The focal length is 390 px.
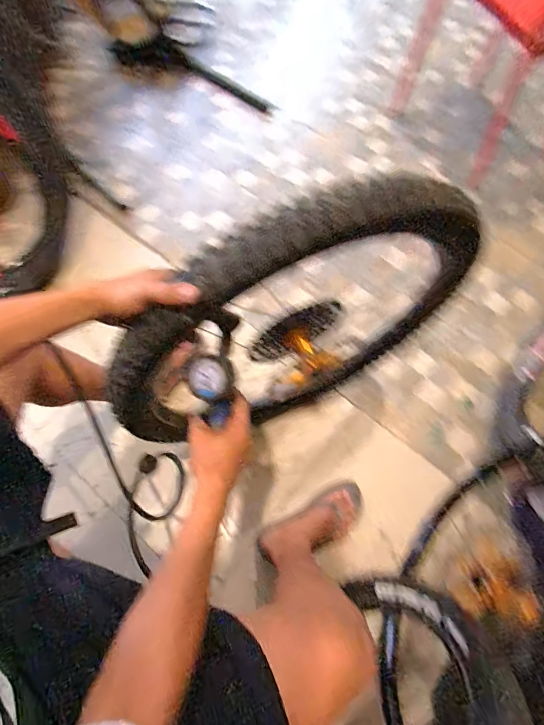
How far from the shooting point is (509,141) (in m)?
1.489

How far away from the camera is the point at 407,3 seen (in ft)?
6.649

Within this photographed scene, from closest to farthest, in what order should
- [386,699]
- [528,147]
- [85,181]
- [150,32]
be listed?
[386,699], [85,181], [528,147], [150,32]

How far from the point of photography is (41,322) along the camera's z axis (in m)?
0.411

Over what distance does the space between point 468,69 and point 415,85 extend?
0.193 metres

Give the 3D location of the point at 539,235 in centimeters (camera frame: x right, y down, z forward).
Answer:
(99.4, -47.3, 144.7)

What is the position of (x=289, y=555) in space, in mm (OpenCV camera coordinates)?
(41, 439, 885)

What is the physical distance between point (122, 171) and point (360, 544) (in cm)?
153.3

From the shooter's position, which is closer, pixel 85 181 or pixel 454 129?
pixel 85 181

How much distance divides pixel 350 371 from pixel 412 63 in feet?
4.595

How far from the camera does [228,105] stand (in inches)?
60.67

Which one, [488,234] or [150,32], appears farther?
[150,32]

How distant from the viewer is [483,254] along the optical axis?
1.334 m

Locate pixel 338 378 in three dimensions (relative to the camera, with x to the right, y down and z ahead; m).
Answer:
(0.170, 0.041, 0.991)

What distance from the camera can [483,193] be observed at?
1480mm

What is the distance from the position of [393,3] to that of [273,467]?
242.0cm

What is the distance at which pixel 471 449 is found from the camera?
101.8 cm

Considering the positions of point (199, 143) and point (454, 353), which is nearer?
point (454, 353)

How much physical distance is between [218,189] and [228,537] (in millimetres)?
1108

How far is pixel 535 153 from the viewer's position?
1490 millimetres

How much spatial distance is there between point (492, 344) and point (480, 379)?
127mm

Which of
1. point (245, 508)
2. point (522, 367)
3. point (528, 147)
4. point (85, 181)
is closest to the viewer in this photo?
point (245, 508)

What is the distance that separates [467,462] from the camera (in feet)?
3.263
